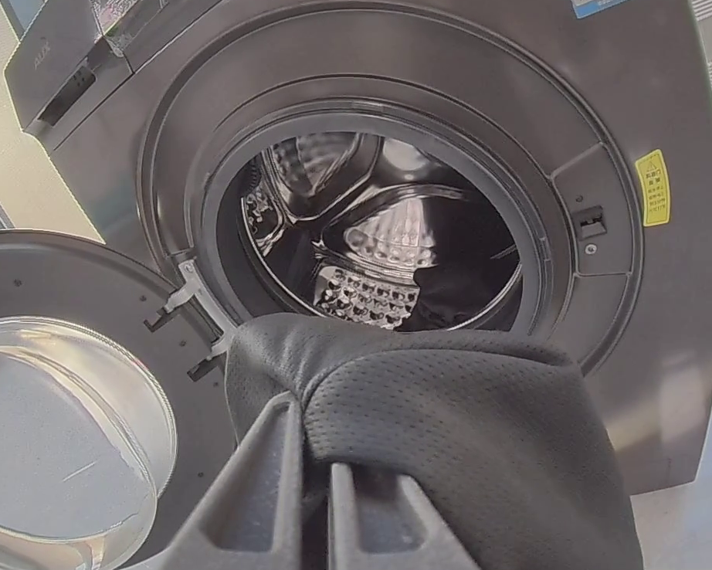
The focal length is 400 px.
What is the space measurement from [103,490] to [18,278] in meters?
0.220

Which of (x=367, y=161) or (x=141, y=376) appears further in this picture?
(x=367, y=161)

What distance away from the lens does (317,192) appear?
0.662 metres

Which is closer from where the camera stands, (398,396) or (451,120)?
(398,396)

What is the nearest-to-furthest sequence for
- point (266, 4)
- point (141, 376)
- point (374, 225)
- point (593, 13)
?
point (593, 13) → point (266, 4) → point (141, 376) → point (374, 225)

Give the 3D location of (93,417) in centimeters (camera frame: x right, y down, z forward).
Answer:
(-23.0, 13.2, 32.1)

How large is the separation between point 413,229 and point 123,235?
1.433 ft

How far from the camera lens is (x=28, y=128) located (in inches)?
13.05

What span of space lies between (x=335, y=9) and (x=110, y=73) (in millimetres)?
211

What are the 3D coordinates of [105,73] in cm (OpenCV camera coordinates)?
(-21.8, -17.6, 27.2)

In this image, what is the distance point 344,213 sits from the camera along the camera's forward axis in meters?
0.671

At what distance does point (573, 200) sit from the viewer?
0.846 ft

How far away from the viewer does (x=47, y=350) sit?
0.323 m

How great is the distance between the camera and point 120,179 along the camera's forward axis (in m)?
0.358

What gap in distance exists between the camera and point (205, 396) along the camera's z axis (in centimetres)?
44.0

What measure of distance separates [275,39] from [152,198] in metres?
0.221

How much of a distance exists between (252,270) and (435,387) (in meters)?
0.397

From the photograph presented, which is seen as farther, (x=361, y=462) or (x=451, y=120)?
(x=451, y=120)

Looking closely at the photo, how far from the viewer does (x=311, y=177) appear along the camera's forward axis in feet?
2.131

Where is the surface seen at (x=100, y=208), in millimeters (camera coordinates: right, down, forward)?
(-292, -76, 398)

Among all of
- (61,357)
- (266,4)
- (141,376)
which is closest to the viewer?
(266,4)

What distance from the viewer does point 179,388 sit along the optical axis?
424 millimetres

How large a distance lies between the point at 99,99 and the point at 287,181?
1.300ft
